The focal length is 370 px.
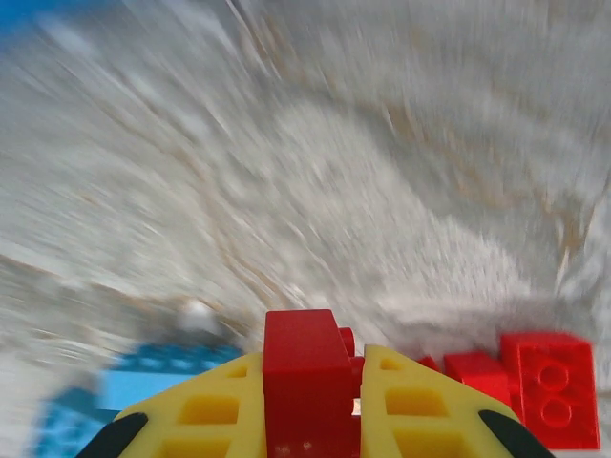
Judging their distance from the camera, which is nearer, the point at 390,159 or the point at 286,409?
the point at 286,409

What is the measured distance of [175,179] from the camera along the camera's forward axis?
0.208 metres

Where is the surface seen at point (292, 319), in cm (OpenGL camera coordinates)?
(-0.4, -2.4, -10.1)

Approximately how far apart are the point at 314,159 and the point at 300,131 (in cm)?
1.7

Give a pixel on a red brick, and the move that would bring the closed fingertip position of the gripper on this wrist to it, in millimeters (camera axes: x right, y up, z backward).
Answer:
(304, 372), offset (-2, 6, 17)

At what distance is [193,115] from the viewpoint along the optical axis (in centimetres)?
20.7

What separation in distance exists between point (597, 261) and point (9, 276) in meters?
0.323

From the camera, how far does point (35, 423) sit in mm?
216

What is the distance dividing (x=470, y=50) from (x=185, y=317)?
20.8 centimetres

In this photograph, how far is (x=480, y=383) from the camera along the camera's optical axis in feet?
0.523

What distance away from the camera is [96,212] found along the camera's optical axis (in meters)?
0.213

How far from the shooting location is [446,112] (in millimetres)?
192

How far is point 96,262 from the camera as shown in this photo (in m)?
0.213

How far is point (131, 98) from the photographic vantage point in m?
0.211

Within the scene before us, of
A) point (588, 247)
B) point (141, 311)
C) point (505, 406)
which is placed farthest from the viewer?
point (141, 311)

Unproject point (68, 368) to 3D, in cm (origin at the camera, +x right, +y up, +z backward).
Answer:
(-13.9, -8.1, -21.4)

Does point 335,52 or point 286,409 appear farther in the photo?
point 335,52

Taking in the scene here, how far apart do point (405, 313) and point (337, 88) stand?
12.4 cm
